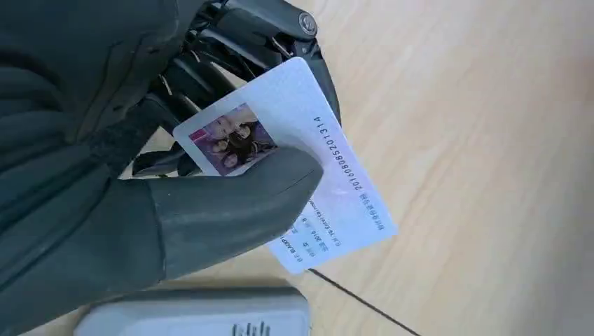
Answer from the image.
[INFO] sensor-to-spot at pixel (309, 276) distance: 20.5 cm
